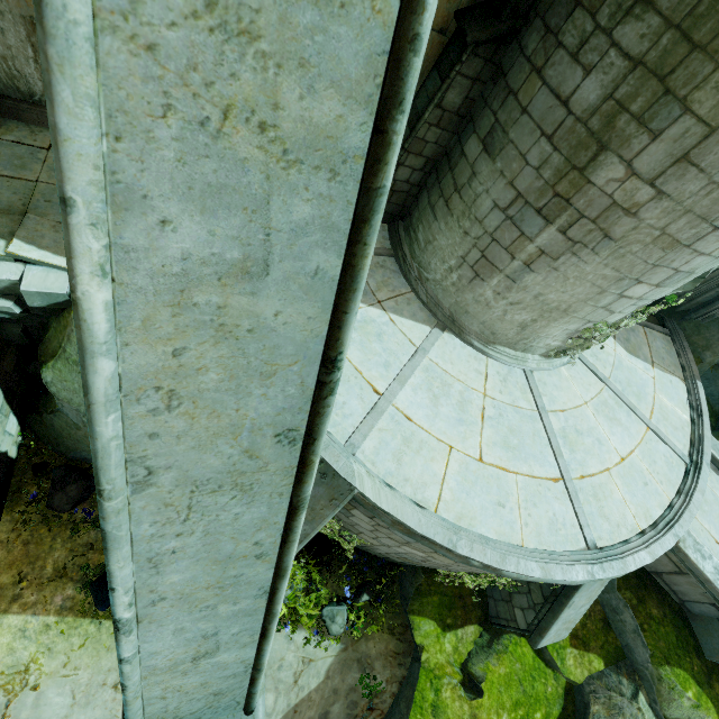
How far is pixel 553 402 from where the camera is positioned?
8.12 metres

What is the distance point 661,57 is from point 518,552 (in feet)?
23.0

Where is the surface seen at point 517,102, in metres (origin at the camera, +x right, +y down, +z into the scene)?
(2.43, -3.96, 5.54)

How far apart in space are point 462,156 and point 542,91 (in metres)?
1.65

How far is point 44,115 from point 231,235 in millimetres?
8319

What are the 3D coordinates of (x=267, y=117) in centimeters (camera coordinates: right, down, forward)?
(-23, -60, 89)

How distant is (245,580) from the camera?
1.84m

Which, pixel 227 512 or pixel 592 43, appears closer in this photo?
pixel 227 512

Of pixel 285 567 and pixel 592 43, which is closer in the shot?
pixel 285 567

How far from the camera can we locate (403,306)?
7734 mm

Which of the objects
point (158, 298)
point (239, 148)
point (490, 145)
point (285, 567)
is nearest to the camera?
point (239, 148)

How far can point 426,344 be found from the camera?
7.43m

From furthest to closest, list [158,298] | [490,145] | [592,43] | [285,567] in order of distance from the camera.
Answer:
[490,145], [592,43], [285,567], [158,298]

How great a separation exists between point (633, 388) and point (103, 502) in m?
11.6

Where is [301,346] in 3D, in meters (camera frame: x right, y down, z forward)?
(-0.20, -0.04, 1.25)

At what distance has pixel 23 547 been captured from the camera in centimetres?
634

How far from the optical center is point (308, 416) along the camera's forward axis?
1417mm

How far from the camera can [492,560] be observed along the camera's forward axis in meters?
5.66

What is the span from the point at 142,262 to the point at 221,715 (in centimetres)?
327

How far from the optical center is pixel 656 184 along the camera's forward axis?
4828 millimetres

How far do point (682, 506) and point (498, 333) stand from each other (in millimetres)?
5679

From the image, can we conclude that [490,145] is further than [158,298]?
Yes

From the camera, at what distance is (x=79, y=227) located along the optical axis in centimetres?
86
